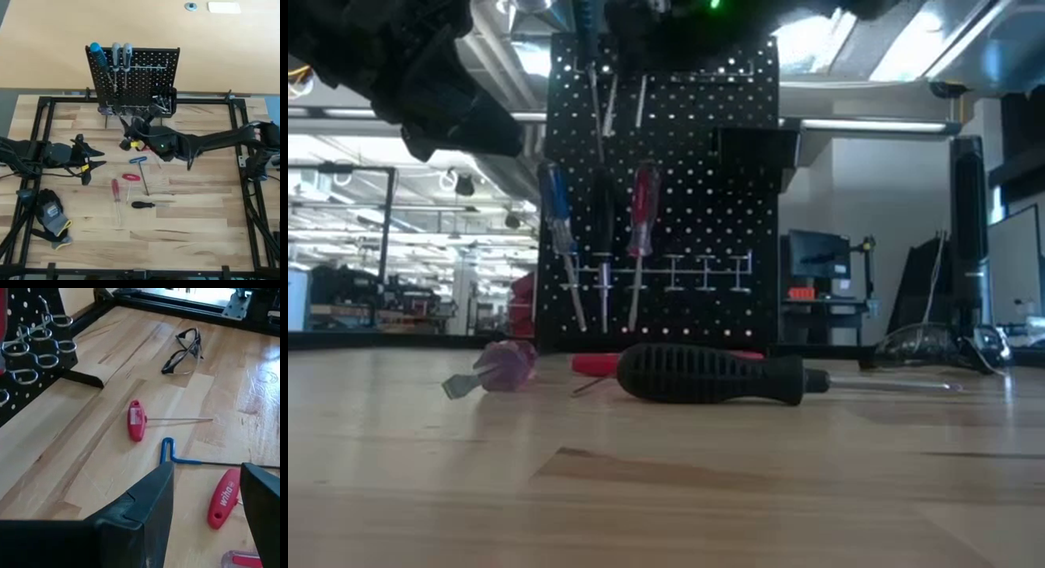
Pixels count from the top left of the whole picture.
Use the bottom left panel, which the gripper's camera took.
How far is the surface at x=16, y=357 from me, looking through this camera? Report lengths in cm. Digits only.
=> 32.4
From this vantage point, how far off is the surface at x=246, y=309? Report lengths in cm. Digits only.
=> 59.3
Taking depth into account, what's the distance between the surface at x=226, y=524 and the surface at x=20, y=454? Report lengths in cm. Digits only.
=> 26.5
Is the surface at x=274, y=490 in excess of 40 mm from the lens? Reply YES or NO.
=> YES
